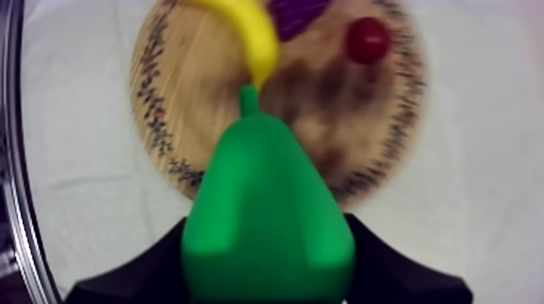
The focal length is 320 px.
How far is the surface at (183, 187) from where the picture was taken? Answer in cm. 28.6
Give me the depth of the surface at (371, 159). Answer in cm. 29.8
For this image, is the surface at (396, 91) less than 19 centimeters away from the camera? no
